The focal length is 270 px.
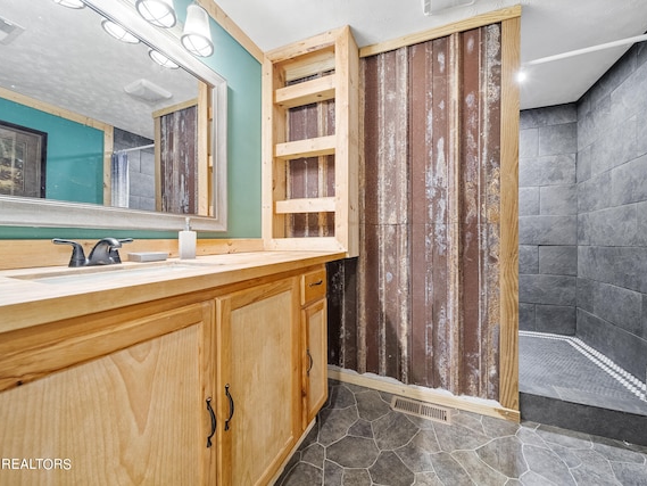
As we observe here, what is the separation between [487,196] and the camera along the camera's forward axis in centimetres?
162

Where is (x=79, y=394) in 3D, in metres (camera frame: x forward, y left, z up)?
(0.54, 0.48, -0.30)

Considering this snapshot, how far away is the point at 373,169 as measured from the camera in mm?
1900

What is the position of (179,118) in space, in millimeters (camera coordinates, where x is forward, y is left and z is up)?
(1420, 744, 643)

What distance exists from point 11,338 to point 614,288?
3159 mm

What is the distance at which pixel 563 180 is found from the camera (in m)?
2.57

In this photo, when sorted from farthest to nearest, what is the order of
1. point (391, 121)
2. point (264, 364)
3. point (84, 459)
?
1. point (391, 121)
2. point (264, 364)
3. point (84, 459)

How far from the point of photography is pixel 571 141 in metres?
2.55

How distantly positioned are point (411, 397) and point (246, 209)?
1.67 meters

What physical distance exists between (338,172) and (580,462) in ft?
6.40

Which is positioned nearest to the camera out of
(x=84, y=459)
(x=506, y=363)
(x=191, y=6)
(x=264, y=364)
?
(x=84, y=459)

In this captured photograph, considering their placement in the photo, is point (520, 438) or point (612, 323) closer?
point (520, 438)

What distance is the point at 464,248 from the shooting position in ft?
5.53

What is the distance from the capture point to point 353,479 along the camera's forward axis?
1.19 meters

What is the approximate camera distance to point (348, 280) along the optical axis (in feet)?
6.56

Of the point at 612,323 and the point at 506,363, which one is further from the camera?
the point at 612,323

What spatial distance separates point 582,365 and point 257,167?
2.81m

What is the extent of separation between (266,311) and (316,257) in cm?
41

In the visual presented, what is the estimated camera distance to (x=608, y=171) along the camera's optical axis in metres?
2.07

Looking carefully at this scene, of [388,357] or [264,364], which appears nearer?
[264,364]

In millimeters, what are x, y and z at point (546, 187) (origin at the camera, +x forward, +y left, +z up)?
(2627, -2246, 562)

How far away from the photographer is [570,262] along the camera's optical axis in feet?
8.30

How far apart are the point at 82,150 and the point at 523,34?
2.56 meters
